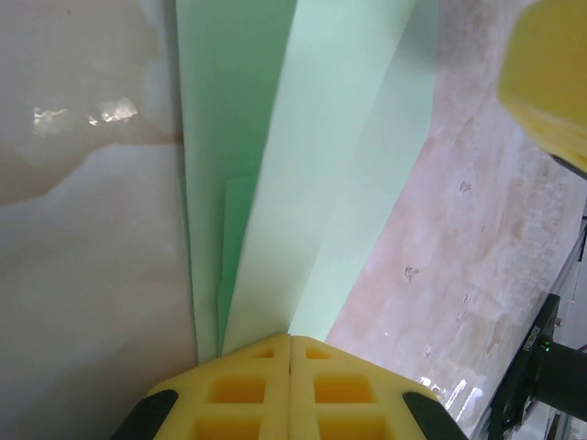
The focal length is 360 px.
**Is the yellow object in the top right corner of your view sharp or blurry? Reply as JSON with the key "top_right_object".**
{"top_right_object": "blurry"}

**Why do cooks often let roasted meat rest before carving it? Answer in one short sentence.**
Resting helps the meat hold on to more of its juices when it is cut.

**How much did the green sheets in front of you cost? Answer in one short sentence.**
I can't tell from the photo what the green sheets cost.

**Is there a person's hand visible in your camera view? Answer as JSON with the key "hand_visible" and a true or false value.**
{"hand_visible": false}

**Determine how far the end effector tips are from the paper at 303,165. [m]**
0.049 m.

